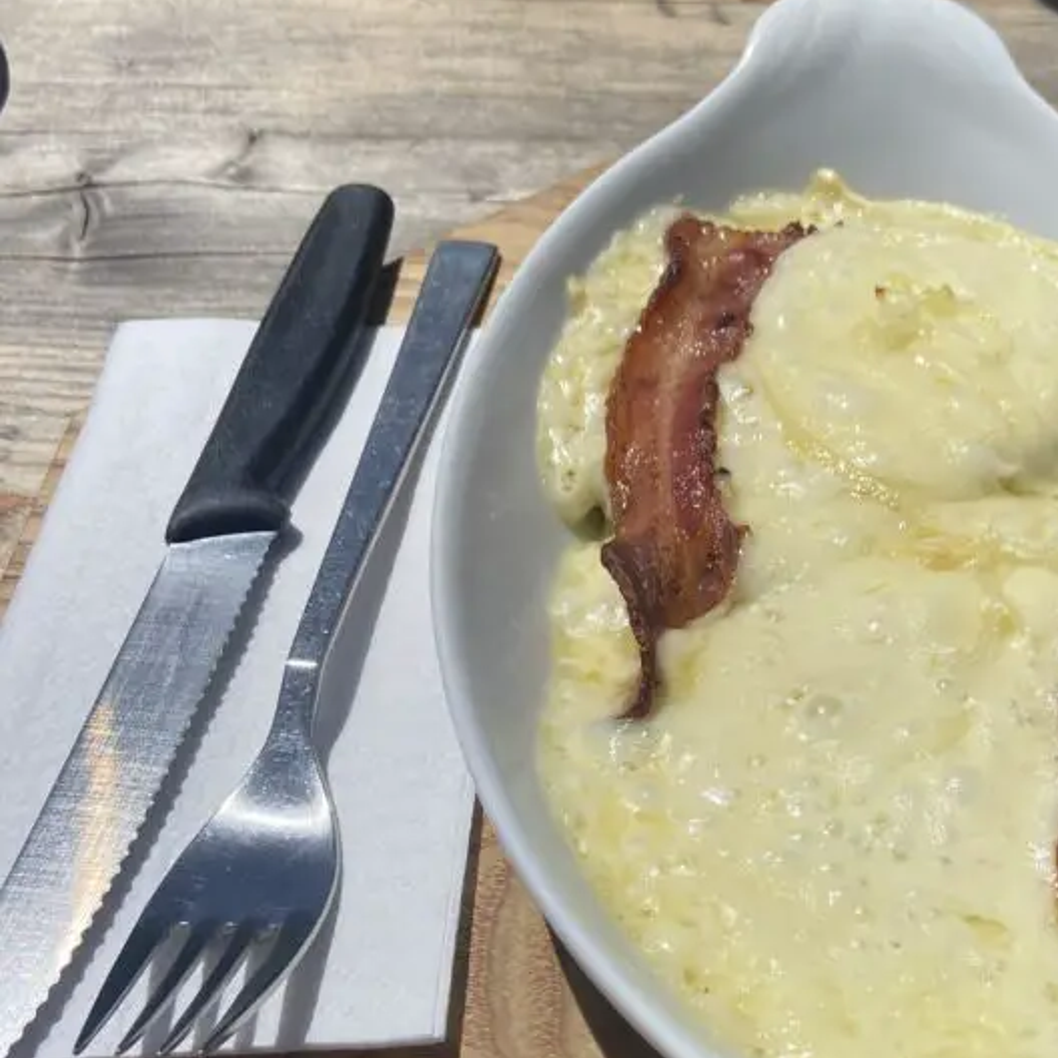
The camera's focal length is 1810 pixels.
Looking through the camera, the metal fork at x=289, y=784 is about 14.4 inches away.
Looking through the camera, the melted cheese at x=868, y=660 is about 13.7 inches away.
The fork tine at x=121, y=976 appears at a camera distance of 13.3 inches.
